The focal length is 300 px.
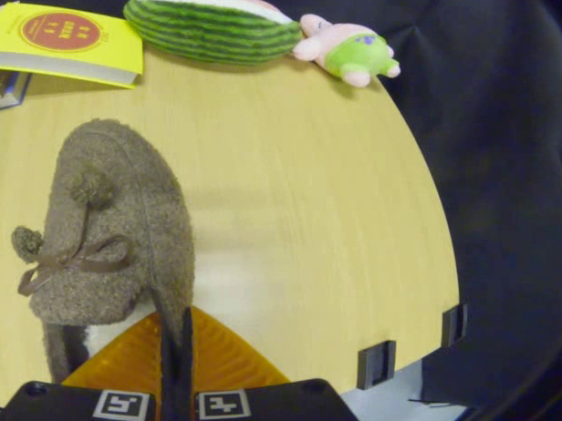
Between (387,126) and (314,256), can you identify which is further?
(387,126)

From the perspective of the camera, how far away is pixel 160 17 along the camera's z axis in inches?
13.61

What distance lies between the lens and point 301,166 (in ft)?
1.46

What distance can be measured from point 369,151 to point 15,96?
615mm

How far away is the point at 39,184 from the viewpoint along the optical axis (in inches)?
11.70

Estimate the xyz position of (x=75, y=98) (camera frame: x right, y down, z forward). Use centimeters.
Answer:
(-31.2, -21.0, 36.1)

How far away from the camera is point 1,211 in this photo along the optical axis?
263 millimetres

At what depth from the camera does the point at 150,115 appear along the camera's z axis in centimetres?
39.3

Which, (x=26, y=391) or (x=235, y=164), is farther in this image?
(x=235, y=164)

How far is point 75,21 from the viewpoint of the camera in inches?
12.59

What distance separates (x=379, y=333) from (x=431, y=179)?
0.35 metres

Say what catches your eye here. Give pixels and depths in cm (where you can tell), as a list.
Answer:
- wooden table [312,208]: 42.3 cm
- grey felt shoe [120,225]
- watermelon plush [213,26]: 36.3 cm

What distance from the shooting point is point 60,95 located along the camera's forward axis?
1.160 ft

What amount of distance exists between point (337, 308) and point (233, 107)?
1.228 feet

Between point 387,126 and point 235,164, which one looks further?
point 387,126

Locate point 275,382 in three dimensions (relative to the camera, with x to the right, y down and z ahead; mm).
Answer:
(4, 67, 88)

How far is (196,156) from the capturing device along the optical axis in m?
0.39

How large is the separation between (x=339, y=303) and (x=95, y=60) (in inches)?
20.78
